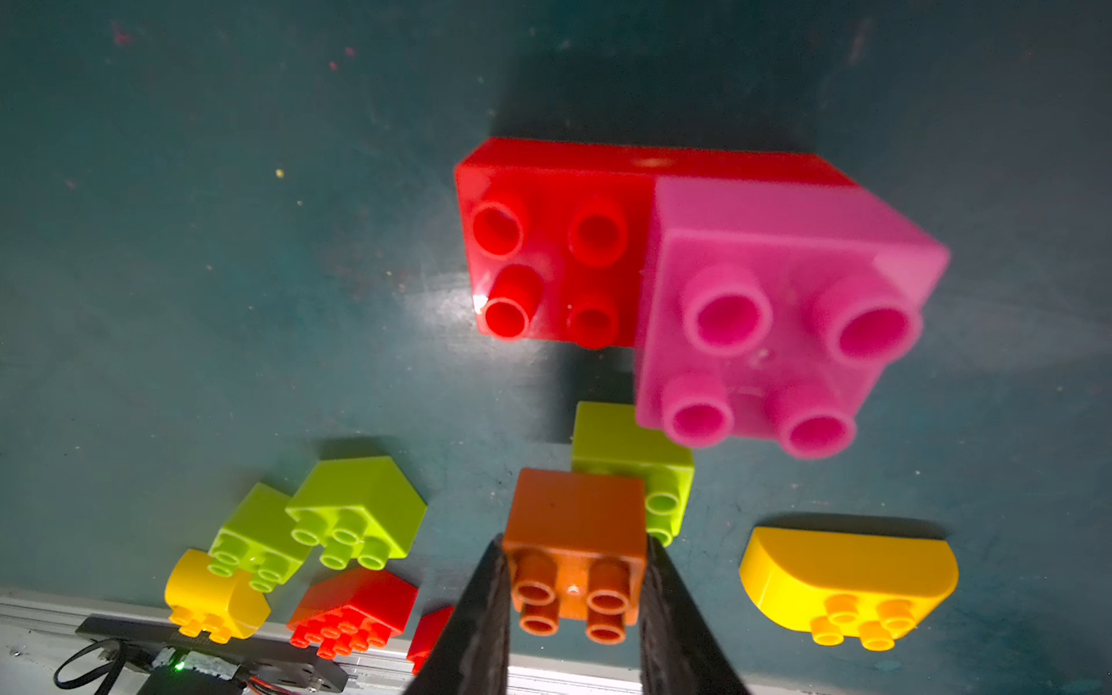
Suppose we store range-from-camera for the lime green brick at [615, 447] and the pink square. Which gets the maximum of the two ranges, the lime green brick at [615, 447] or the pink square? The lime green brick.
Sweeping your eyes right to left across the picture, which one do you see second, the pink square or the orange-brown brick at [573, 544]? The orange-brown brick.
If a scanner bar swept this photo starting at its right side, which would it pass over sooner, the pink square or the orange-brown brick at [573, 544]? The pink square.
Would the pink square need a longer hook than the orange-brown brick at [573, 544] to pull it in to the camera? No.
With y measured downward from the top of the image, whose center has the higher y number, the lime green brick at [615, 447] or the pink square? The lime green brick.
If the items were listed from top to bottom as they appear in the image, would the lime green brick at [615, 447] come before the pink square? No.
